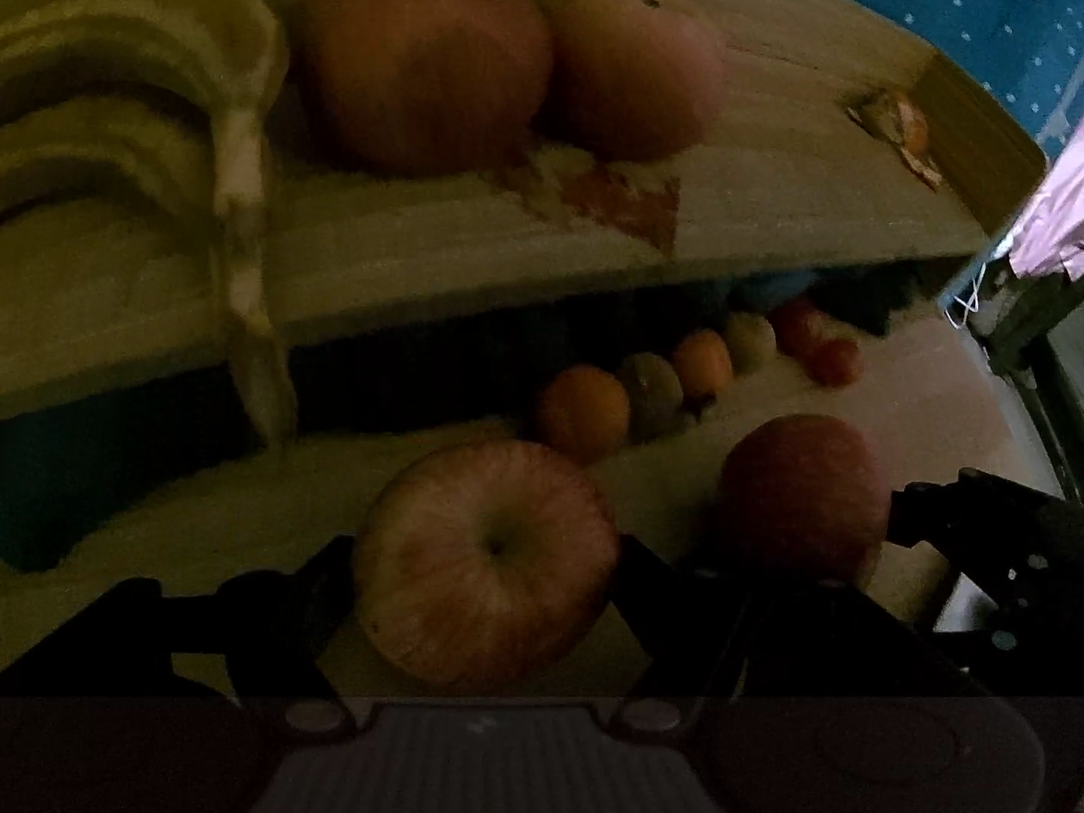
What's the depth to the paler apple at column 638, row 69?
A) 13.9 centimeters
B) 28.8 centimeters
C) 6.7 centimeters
A)
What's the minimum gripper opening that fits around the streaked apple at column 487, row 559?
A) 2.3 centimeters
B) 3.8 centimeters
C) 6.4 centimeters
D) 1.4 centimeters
C)
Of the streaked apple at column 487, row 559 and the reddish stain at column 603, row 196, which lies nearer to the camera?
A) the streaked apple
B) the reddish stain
A)
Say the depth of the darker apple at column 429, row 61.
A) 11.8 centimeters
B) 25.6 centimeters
A)
